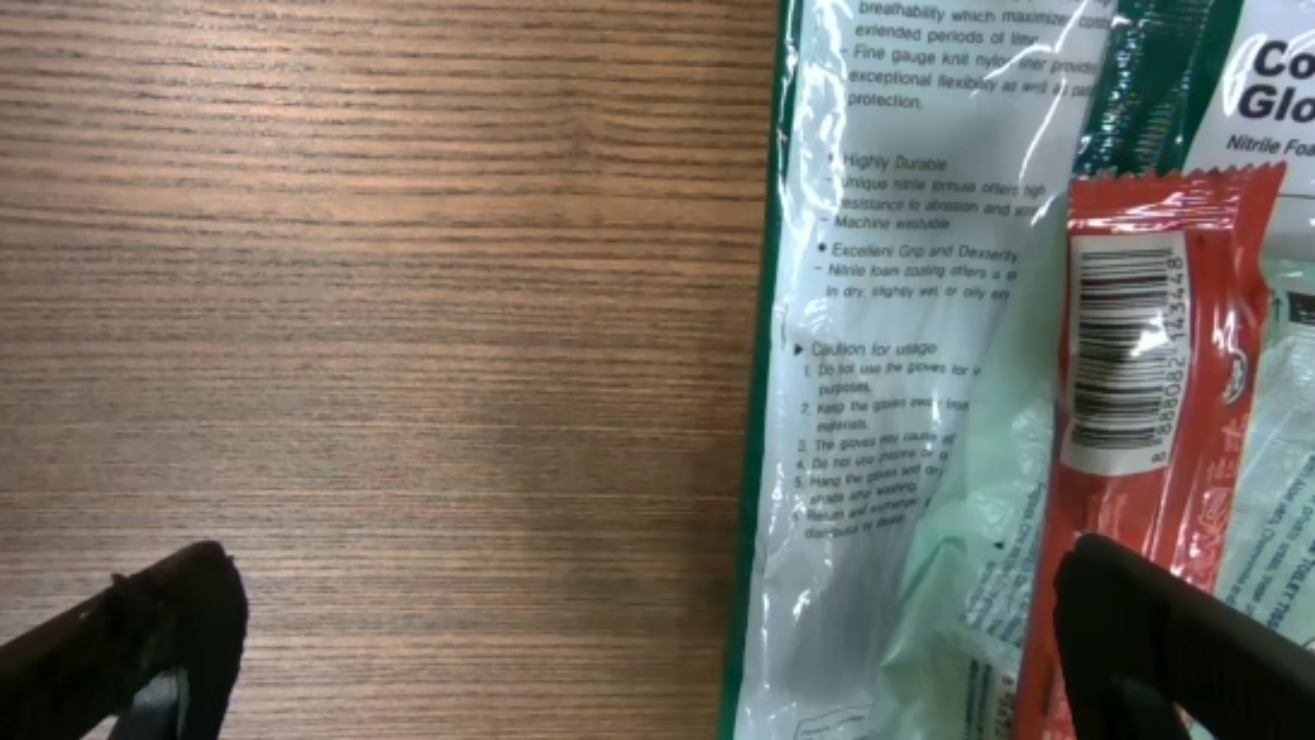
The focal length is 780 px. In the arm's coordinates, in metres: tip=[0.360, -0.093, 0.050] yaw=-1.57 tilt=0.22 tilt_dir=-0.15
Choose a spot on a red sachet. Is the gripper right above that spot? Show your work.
Red sachet: at (1164, 231)
Spot straight below the gripper: (635, 412)
Gap right in the picture ≈ 0.065 m
Gap up in the picture ≈ 0.042 m
Picture right, in the arm's axes = (cos(yaw), sin(yaw)) = (cos(-1.57), sin(-1.57)) = (0.001, -1.000)
Picture up, in the arm's axes = (-sin(yaw), cos(yaw)) = (1.000, 0.001)
Move = gap right × picture right + gap up × picture up = 0.065 × (0.001, -1.000) + 0.042 × (1.000, 0.001) = (0.042, -0.065) m
Target = tip + move = (0.360, -0.093) + (0.042, -0.065) = (0.402, -0.158) m
Distance to move = √(0.042² + (-0.065)²) = 0.077 m
Lined up (within 0.02 m)? 0.077 ≥ 0.02, so no
